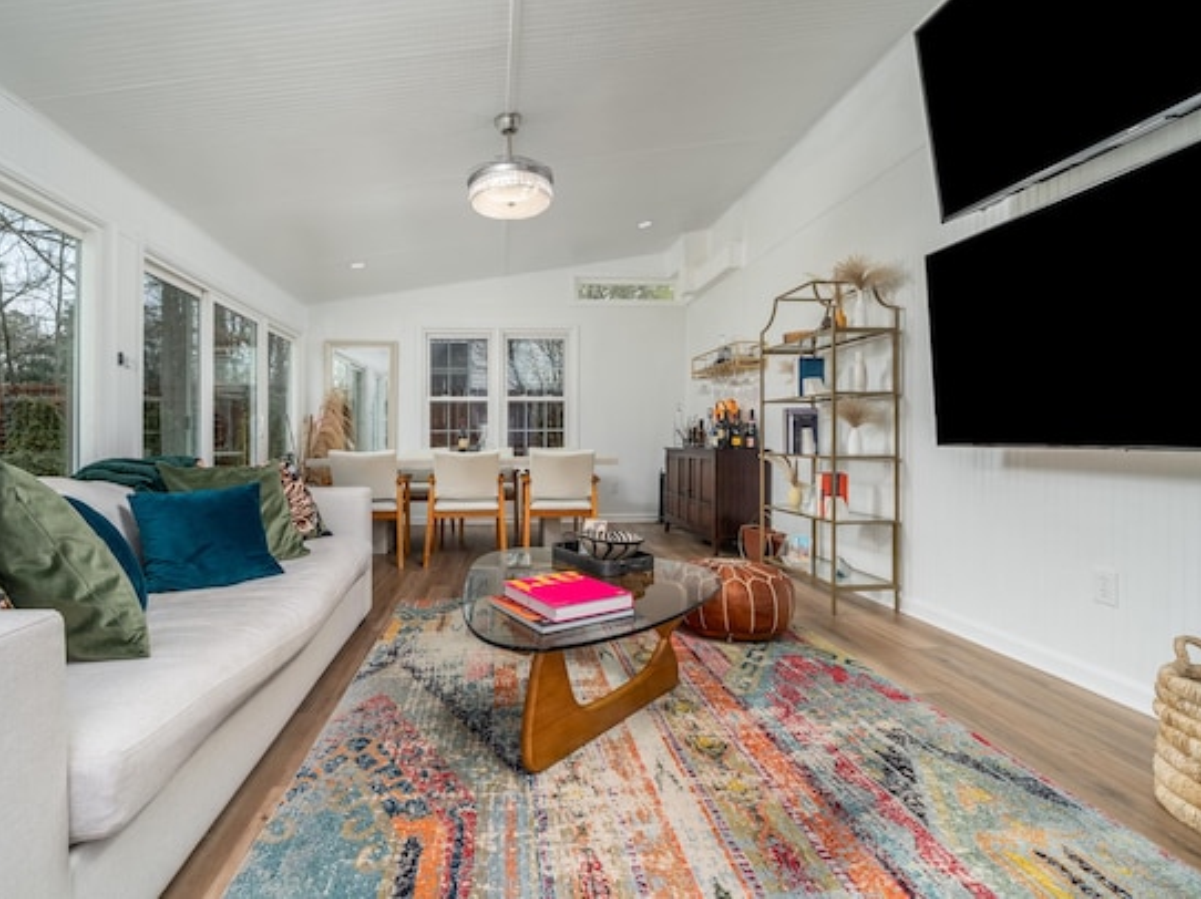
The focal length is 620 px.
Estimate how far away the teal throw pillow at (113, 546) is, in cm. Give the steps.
Endpoints: (66, 496), (146, 608)
Actual size ≈ 38.2 cm
Size in the image = √((146 − 66)² + (608 − 496)²) = 138 px
Distance from the camera = focal length × actual size ÷ size in the image = 620 × 38.2 ÷ 138 = 171.6 cm
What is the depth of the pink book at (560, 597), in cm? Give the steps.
Endpoints: (513, 601), (627, 590)
Actual size ≈ 32.4 cm
Size in the image = √((627 − 513)² + (601 − 590)²) = 115 px
Distance from the camera = focal length × actual size ÷ size in the image = 620 × 32.4 ÷ 115 = 174.7 cm
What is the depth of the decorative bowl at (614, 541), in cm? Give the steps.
Endpoints: (577, 541), (643, 543)
Actual size ≈ 24.4 cm
Size in the image = √((643 − 577)² + (543 − 541)²) = 66 px
Distance from the camera = focal length × actual size ÷ size in the image = 620 × 24.4 ÷ 66 = 229.2 cm
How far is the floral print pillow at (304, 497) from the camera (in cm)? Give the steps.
Endpoints: (282, 462), (316, 537)
Actual size ≈ 38.4 cm
Size in the image = √((316 − 282)² + (537 − 462)²) = 82 px
Distance from the camera = focal length × actual size ÷ size in the image = 620 × 38.4 ÷ 82 = 290.3 cm
